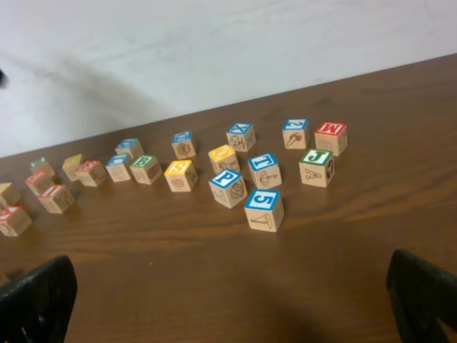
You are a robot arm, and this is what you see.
If someone pokes the left side of the block near (263, 205) from the camera's perspective, does it slide farther or closer with respect to the red-rimmed cube near (13, 220)?
Answer: farther
Wedging a spacer between the red-rimmed cube near (13, 220) and the block near (263, 205), should it be placed just right or left of the red-rimmed cube near (13, 220) in the image?
Answer: right
